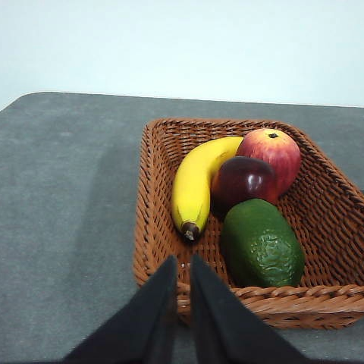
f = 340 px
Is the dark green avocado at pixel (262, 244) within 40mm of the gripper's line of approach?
no
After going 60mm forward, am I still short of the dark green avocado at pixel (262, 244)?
yes
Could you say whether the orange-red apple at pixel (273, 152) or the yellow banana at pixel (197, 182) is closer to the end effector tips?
the yellow banana
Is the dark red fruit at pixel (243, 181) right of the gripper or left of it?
right
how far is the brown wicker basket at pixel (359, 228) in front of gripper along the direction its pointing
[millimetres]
145mm
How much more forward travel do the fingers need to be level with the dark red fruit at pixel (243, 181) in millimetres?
187mm
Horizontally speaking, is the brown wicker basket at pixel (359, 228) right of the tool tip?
yes
